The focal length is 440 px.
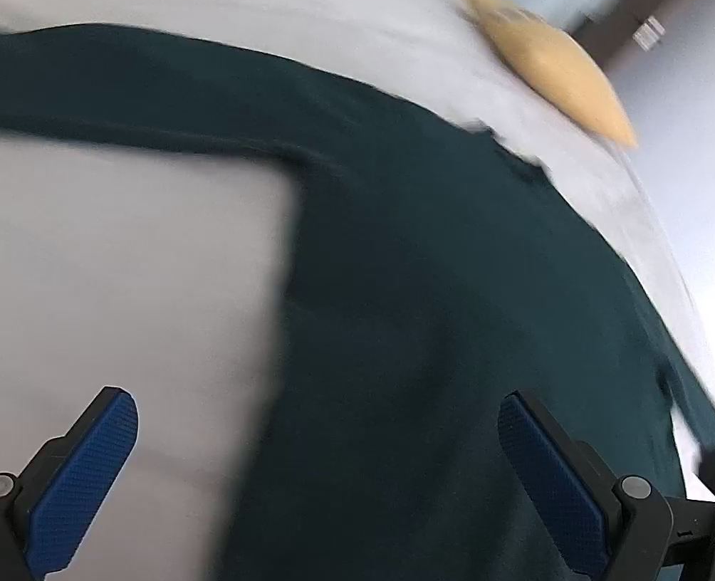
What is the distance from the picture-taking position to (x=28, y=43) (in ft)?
0.684

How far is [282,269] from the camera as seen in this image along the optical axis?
0.244 metres

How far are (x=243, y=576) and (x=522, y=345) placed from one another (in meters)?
0.246

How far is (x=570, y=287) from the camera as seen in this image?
408 millimetres

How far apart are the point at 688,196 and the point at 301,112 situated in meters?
2.048

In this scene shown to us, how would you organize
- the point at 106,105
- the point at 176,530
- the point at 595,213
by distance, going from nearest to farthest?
the point at 176,530, the point at 106,105, the point at 595,213

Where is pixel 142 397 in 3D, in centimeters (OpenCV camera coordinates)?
(-9.1, 4.7, 16.9)

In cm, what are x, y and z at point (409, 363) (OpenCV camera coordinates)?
(3.0, 4.2, 24.9)

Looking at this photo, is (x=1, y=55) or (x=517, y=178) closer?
(x=1, y=55)

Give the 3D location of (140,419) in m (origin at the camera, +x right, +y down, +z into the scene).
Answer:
(-0.090, 0.056, 0.164)

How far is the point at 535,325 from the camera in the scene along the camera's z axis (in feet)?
1.107

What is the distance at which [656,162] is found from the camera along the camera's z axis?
1796 mm

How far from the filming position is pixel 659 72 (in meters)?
1.837

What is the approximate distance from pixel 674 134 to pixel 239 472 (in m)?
2.421

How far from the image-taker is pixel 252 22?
1.247ft

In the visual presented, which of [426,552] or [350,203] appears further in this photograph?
[350,203]

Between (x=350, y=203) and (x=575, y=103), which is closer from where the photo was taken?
(x=350, y=203)

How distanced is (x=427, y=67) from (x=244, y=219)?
1.470 feet

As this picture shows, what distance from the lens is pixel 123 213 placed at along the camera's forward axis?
20.5 centimetres

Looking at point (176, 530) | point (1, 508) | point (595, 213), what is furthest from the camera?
point (595, 213)

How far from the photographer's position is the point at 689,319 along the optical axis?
0.700 m

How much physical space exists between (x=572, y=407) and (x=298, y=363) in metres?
0.230

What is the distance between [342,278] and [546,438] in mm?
176
